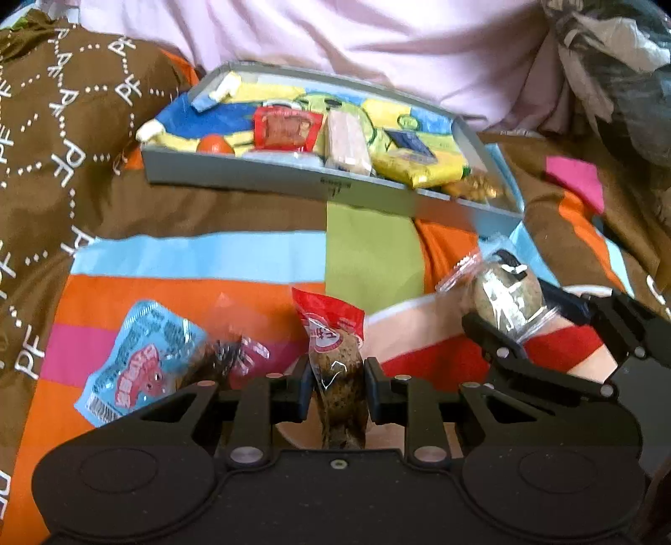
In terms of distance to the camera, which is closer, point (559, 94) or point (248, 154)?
point (248, 154)

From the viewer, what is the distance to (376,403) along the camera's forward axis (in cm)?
9.8

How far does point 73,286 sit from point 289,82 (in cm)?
36.8

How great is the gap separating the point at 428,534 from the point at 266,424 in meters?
0.046

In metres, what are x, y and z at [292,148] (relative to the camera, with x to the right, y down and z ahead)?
(-0.041, -0.123, 0.254)

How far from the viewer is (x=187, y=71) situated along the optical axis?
0.295 meters

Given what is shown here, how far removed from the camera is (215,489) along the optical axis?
1.89 inches

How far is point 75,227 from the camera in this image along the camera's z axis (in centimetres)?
18.1

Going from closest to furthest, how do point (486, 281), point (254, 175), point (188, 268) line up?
point (486, 281), point (188, 268), point (254, 175)

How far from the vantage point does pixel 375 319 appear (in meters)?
0.215

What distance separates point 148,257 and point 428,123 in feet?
1.295

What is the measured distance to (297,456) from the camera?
0.198 feet

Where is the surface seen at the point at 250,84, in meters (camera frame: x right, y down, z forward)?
(-0.122, -0.283, 0.356)

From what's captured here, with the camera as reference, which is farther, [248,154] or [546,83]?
[546,83]

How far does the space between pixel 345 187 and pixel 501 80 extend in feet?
1.333

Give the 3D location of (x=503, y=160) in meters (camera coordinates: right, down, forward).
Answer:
(0.193, -0.150, 0.308)

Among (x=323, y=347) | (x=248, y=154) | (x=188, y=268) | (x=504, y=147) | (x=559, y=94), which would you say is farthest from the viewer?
(x=559, y=94)

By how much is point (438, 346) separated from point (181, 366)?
17.1 cm

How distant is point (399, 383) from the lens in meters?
0.099

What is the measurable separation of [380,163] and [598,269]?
23.9cm

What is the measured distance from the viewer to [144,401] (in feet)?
0.464

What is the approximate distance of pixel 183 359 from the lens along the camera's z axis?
161 millimetres

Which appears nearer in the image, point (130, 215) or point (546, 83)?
point (130, 215)
